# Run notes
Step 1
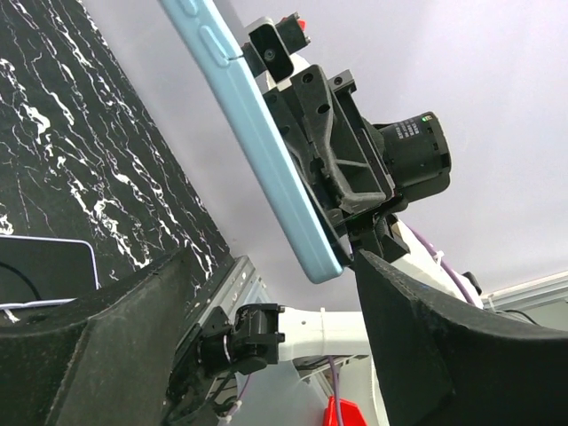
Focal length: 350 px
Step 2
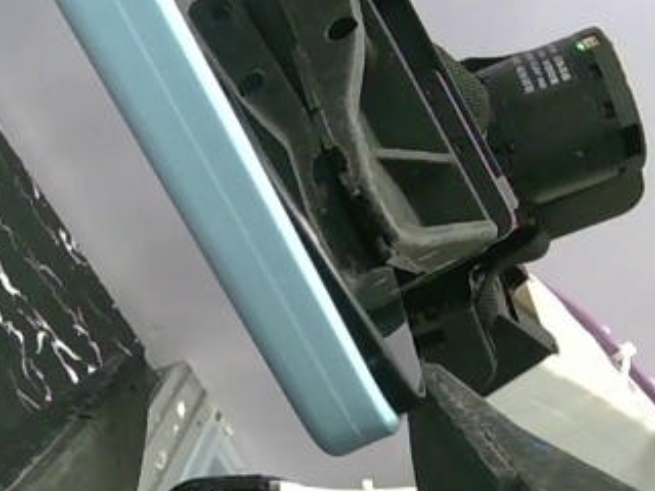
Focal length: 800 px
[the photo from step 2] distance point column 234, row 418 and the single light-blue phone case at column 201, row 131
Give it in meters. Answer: 0.753 metres
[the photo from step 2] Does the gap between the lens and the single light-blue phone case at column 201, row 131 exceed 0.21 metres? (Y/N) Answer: N
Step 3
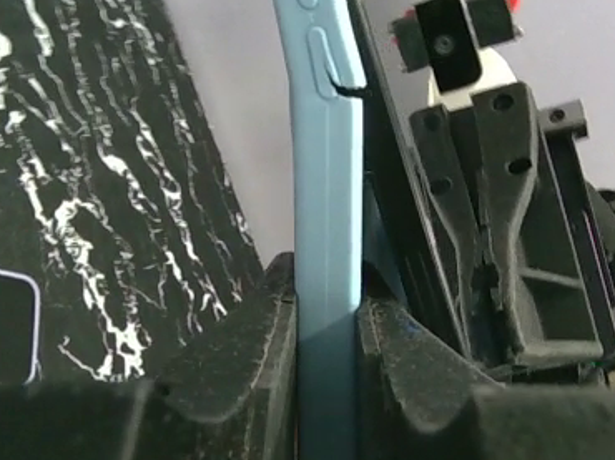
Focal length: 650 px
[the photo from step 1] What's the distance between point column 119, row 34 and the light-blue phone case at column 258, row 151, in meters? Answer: 0.746 metres
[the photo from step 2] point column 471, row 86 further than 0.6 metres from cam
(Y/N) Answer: N
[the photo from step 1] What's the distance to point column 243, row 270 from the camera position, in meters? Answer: 0.786 metres
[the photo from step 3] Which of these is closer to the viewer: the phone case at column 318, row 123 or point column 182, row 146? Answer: the phone case at column 318, row 123
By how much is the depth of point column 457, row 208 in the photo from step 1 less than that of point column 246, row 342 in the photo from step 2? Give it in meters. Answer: 0.109 metres
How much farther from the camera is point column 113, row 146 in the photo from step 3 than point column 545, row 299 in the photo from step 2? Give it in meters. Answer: 0.190 metres
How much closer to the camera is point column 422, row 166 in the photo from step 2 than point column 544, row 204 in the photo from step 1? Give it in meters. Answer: 0.432 metres
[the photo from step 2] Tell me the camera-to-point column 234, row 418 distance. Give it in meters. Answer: 0.818 metres
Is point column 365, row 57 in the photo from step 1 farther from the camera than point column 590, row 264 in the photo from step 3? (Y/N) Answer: Y
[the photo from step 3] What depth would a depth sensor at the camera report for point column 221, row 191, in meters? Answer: 0.719 metres
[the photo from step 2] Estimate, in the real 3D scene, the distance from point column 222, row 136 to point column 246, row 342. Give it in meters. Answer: 0.698 metres
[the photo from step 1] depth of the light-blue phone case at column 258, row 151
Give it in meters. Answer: 0.101 metres
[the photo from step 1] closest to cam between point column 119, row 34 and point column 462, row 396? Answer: point column 462, row 396
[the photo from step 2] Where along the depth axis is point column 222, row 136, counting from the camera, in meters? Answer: 0.095 metres
